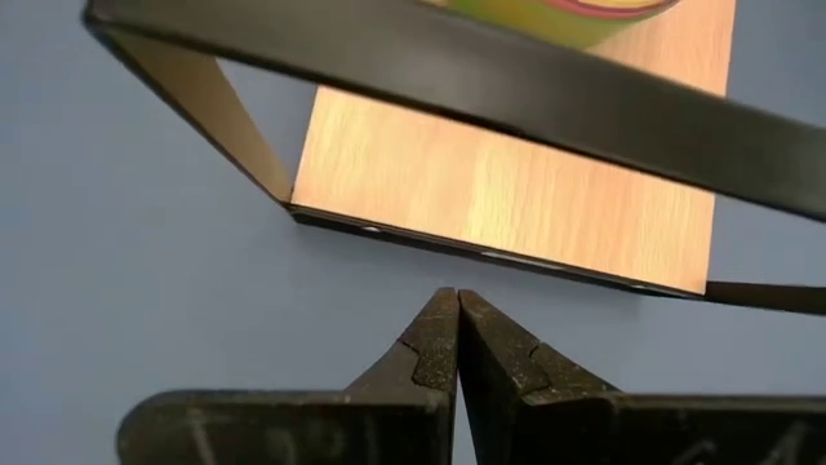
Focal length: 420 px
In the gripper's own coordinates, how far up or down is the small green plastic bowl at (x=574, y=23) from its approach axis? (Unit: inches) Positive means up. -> 3.0
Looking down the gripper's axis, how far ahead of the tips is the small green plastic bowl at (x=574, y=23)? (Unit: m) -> 0.087
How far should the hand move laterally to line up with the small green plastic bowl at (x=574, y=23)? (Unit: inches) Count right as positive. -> 2.0
